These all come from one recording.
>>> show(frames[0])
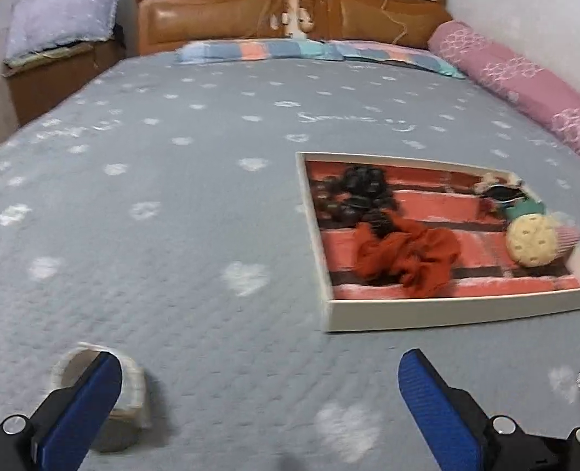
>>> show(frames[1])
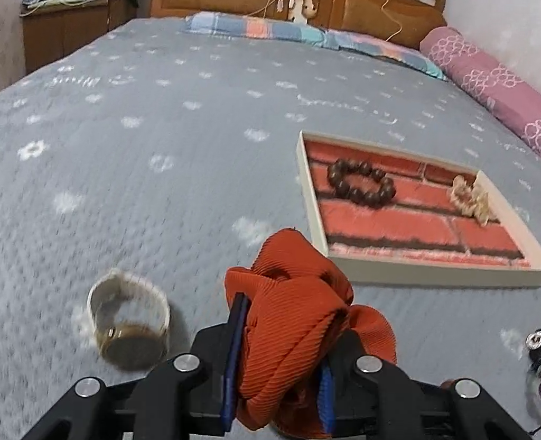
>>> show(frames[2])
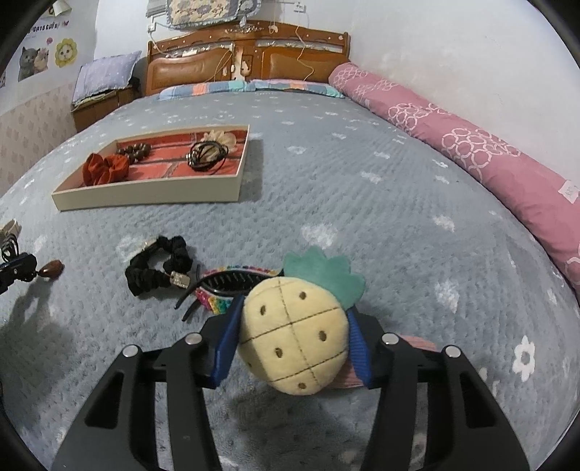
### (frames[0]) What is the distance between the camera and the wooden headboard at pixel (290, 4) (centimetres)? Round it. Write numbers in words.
One hundred forty-nine centimetres

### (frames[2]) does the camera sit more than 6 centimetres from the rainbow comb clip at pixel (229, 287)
Yep

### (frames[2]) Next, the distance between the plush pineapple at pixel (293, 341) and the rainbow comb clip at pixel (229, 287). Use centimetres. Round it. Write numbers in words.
Eight centimetres

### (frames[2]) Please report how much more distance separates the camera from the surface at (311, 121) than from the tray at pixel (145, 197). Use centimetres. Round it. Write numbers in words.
Thirty-six centimetres

